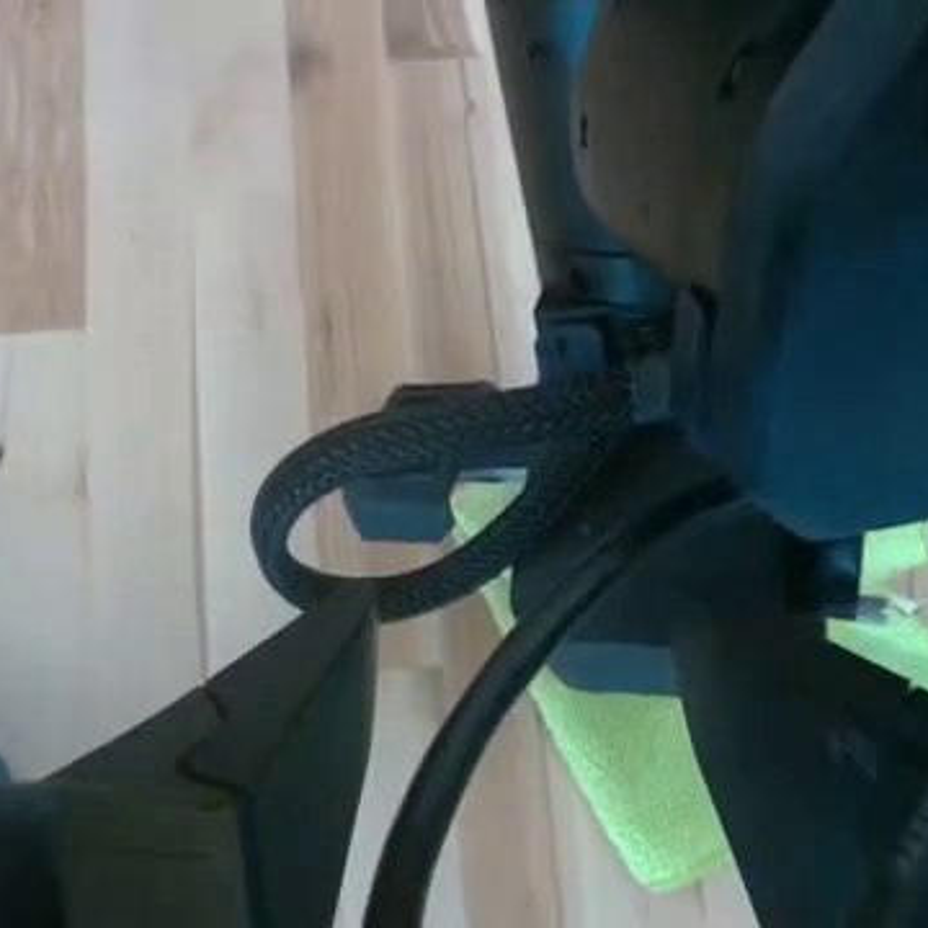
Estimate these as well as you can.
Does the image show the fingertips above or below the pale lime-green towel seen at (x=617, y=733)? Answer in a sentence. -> In the image, the fingertips are above the pale lime-green towel seen at (x=617, y=733).
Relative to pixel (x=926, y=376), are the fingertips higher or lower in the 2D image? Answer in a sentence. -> In the 2D image, the fingertips appear lower than pixel (x=926, y=376).
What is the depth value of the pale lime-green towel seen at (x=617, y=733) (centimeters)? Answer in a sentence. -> The depth at the pale lime-green towel seen at (x=617, y=733) is 30.9 cm.
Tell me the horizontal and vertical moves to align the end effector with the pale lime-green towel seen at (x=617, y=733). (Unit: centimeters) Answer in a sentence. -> In the wrist camera view, aligning the jaws with the pale lime-green towel seen at (x=617, y=733) takes a move of 5.2 cm to the right and 14.5 cm down.
